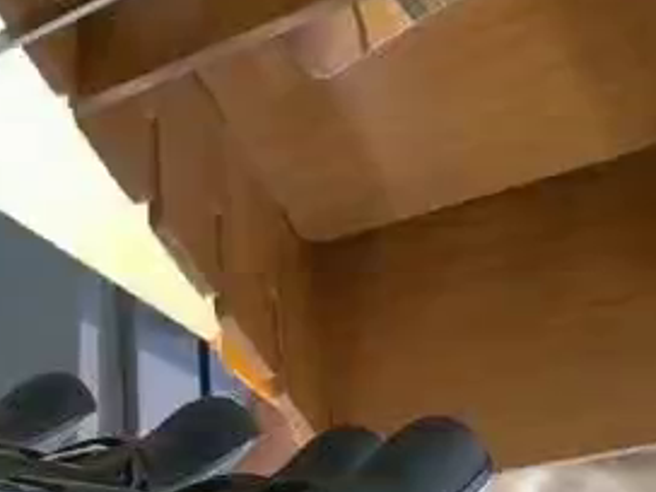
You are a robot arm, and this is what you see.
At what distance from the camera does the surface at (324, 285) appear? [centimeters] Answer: 25.1
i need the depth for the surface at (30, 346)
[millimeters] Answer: 1229
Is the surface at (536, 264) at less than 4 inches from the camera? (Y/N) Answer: N.
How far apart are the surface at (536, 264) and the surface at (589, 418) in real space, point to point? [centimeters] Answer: 3.5
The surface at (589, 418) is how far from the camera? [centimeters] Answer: 21.8
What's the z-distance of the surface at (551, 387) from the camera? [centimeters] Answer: 22.3
